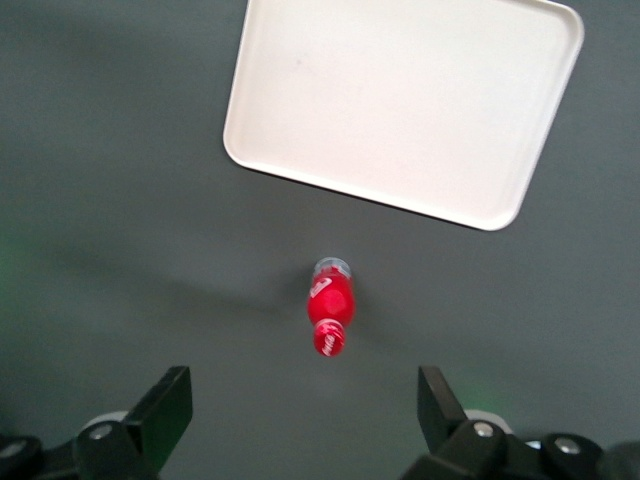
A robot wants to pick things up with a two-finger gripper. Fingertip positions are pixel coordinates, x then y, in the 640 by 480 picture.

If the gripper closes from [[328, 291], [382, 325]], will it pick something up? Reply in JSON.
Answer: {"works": false, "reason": "misses"}

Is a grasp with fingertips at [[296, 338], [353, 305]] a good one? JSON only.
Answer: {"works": true}

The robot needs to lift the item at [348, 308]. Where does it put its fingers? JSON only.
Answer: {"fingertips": [[297, 338], [357, 311]]}

